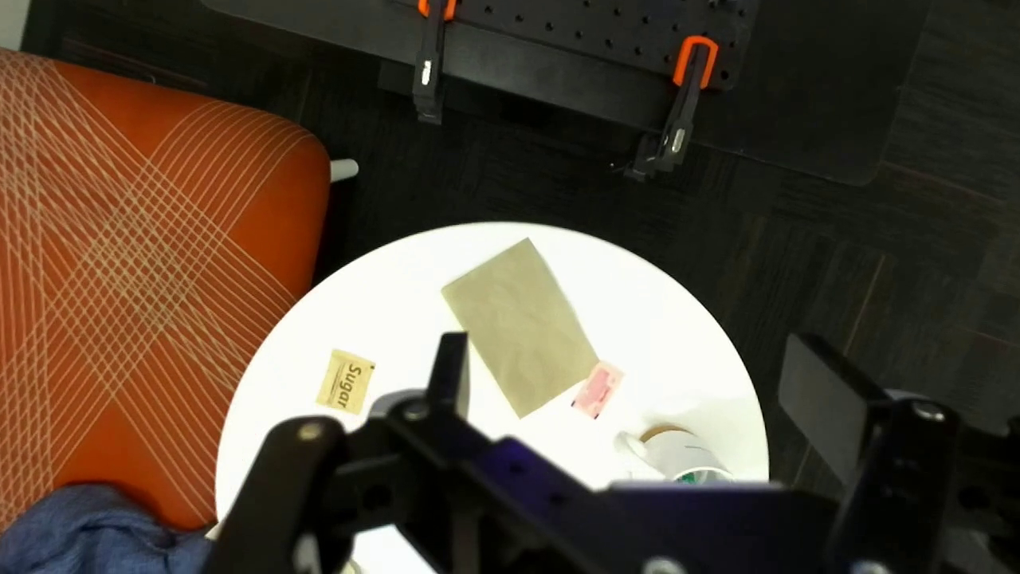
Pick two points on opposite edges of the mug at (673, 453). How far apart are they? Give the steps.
Actual size ≈ 9.6 cm
Opposite edges: (615, 448), (717, 458)
Size in the image = √((717 − 615)² + (458 − 448)²) = 102 px
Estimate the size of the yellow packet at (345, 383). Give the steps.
Actual size ≈ 5.9 cm
Opposite edges: (337, 408), (354, 356)
Size in the image = √((354 − 337)² + (408 − 356)²) = 55 px
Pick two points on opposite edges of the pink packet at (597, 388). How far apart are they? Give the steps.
Actual size ≈ 6.0 cm
Opposite edges: (582, 411), (613, 366)
Size in the image = √((613 − 582)² + (411 − 366)²) = 55 px
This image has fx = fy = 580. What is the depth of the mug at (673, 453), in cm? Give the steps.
Distance from the camera = focal length × actual size ÷ size in the image = 580 × 9.6 ÷ 102 = 54.6 cm
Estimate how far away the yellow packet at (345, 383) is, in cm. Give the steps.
Distance from the camera = focal length × actual size ÷ size in the image = 580 × 5.9 ÷ 55 = 62.2 cm
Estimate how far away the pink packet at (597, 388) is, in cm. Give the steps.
Distance from the camera = focal length × actual size ÷ size in the image = 580 × 6.0 ÷ 55 = 63.3 cm
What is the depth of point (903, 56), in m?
0.502
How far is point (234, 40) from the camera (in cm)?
125.0
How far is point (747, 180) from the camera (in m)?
1.374
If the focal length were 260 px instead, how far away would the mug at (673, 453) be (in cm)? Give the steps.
Distance from the camera = focal length × actual size ÷ size in the image = 260 × 9.6 ÷ 102 = 24.5 cm
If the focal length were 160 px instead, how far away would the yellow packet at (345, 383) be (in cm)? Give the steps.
Distance from the camera = focal length × actual size ÷ size in the image = 160 × 5.9 ÷ 55 = 17.2 cm
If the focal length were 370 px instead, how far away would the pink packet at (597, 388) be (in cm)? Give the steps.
Distance from the camera = focal length × actual size ÷ size in the image = 370 × 6.0 ÷ 55 = 40.4 cm
